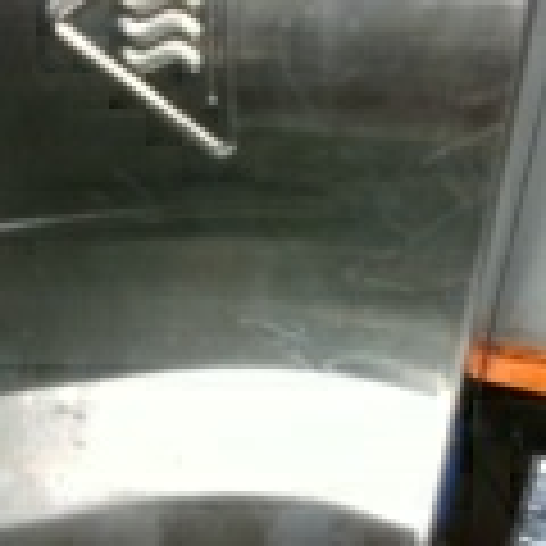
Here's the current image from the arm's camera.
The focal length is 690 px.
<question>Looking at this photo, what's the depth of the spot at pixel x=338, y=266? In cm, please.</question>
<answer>11.2 cm</answer>
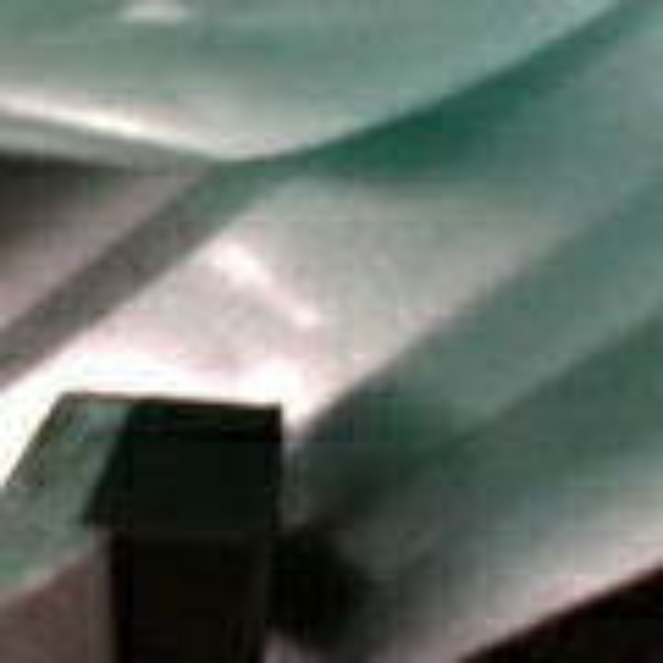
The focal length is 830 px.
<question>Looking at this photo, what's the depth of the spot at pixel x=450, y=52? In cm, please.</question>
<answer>12.2 cm</answer>
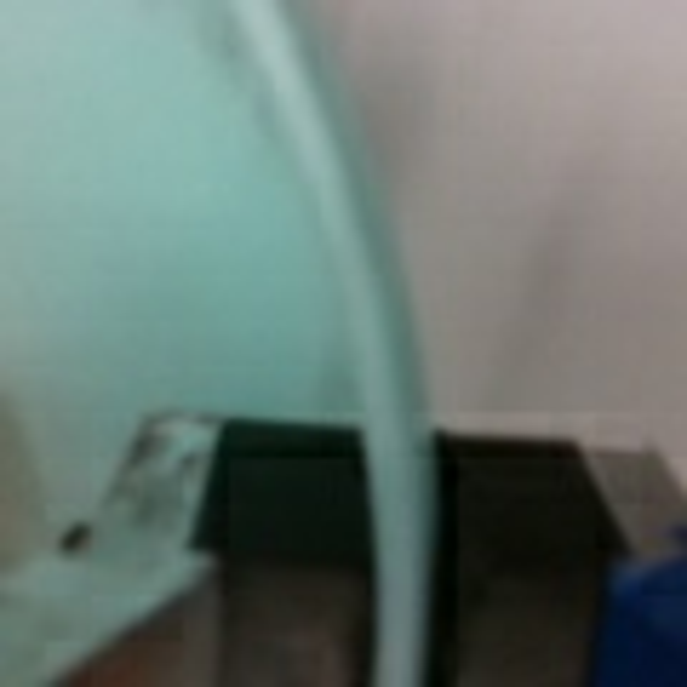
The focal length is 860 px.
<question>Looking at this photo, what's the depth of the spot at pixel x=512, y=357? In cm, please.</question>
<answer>29.1 cm</answer>
